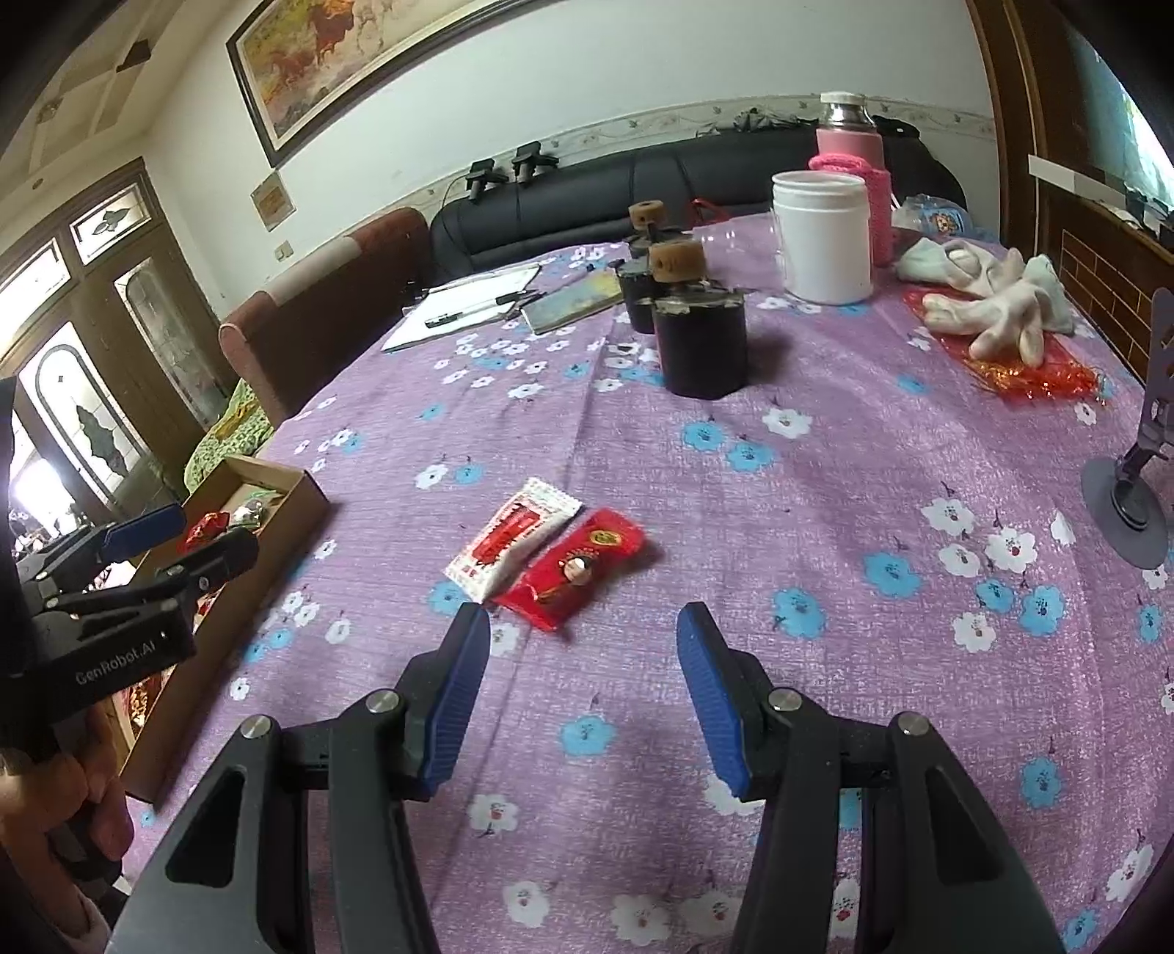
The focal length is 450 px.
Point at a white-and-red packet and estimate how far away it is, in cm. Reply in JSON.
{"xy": [540, 508], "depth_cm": 23.3}
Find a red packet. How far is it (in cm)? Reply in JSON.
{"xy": [556, 588], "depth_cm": 18.4}
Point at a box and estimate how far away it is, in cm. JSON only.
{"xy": [238, 481], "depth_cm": 38.7}
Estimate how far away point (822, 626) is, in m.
0.152
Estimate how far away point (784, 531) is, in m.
0.187
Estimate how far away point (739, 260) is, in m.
0.398
